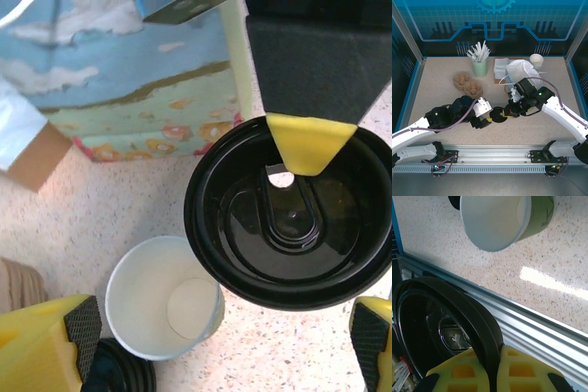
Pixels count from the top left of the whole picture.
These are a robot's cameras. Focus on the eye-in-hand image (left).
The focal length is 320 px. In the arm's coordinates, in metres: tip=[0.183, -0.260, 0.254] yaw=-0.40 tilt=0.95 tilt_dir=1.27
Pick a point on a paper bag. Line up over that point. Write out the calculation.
Paper bag: at (120, 73)
Going straight down, the gripper lands at: (259, 342)
Error right in the picture ≈ -0.099 m
Error up in the picture ≈ 0.201 m
Picture right, in the arm's axes = (cos(yaw), sin(yaw)) = (cos(-0.40), sin(-0.40)) = (0.921, -0.389)
Picture up, in the arm's axes = (-sin(yaw), cos(yaw)) = (0.389, 0.921)
Move = error right * picture right + error up * picture up = -0.099 * (0.921, -0.389) + 0.201 * (0.389, 0.921) = (-0.013, 0.224) m
New position = tip + move = (0.183, -0.260) + (-0.013, 0.224) = (0.170, -0.036) m
Length of the move = sqrt((-0.013)^2 + 0.224^2) = 0.224 m
Already lined up (within 0.02 m)? 0.224 >= 0.02, so no
